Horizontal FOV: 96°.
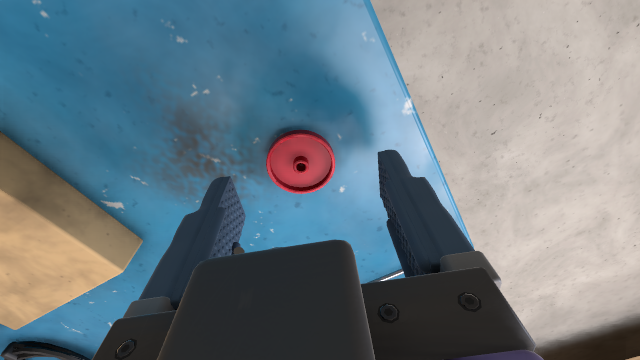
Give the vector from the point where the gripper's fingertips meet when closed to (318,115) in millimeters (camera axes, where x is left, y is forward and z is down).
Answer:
(-6, 8, -40)

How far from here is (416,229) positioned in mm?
98

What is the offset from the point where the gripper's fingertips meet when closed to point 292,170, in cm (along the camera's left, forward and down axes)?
(1.1, 2.5, -0.9)

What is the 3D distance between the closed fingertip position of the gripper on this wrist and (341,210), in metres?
0.055

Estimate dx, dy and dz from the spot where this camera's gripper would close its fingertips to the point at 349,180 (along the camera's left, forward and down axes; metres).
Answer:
(-0.026, 0.033, -0.003)

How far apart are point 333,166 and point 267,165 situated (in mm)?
40

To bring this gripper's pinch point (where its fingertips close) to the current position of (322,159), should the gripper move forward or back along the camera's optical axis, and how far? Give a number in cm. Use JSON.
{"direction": "forward", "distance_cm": 2.2}

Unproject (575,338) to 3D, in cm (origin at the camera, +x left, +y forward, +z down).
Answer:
(-123.6, 140.2, 76.7)

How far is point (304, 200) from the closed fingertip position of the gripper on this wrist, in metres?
0.042

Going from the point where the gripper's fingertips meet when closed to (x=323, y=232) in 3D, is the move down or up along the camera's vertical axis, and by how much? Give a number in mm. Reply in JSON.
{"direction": "down", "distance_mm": 36}

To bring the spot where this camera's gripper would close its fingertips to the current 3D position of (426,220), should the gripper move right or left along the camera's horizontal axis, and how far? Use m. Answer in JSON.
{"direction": "right", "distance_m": 0.043}

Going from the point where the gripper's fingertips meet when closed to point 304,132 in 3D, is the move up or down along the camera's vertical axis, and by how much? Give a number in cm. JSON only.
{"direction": "up", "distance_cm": 3.0}

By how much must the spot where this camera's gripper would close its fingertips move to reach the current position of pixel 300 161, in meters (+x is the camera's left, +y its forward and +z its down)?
(0.005, 0.014, -0.014)

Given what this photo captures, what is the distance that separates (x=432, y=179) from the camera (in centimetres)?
19.4

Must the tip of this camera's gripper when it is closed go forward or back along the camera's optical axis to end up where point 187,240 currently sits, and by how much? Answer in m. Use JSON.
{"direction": "back", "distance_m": 0.046}

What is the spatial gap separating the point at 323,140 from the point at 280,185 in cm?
4.0

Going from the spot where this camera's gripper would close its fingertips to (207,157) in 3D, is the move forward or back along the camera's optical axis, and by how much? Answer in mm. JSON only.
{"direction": "forward", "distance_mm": 19}

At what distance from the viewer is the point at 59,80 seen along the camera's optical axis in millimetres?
150

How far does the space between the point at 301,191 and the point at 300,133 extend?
1.57 inches

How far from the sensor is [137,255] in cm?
21.8
